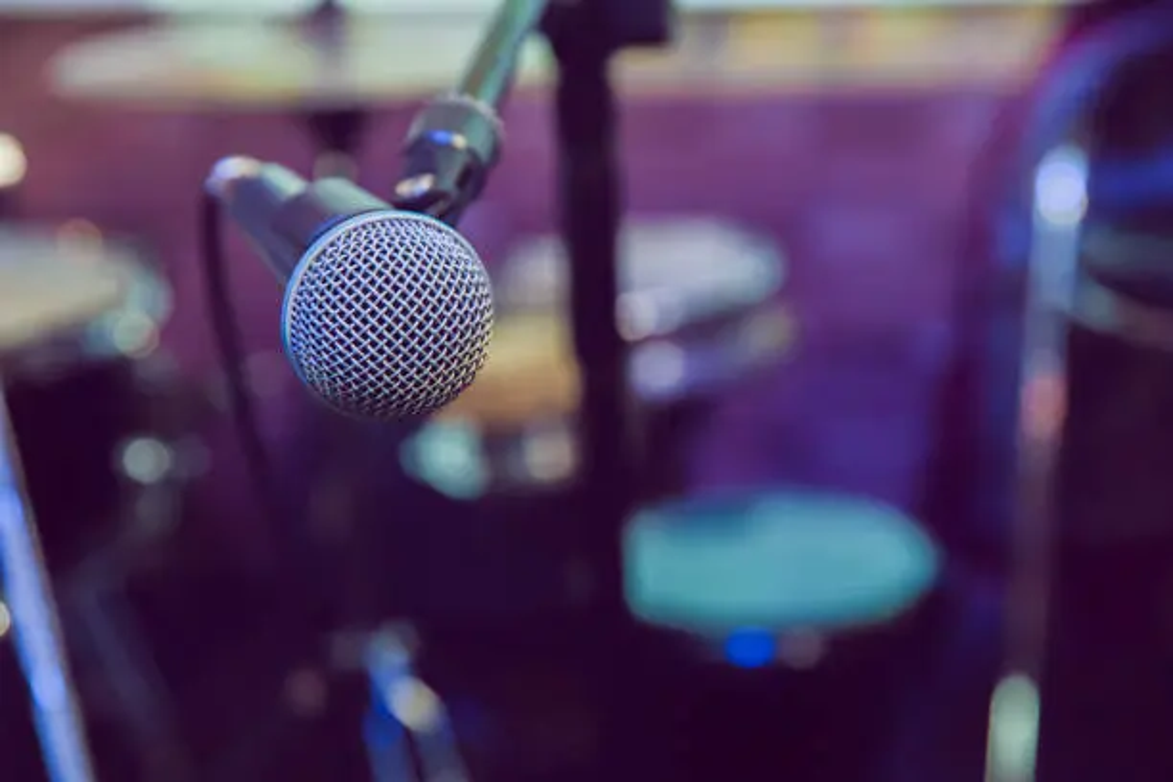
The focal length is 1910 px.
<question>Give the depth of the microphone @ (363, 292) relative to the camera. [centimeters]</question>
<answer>49.3 cm or so.</answer>
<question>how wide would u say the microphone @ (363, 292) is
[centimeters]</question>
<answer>About 5.2 cm, judging by the image.</answer>
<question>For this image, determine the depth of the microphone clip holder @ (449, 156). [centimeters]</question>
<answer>That's 53.8 cm.</answer>
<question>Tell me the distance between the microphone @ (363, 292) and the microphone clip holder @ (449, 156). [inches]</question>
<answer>Roughly 2.5 in.</answer>
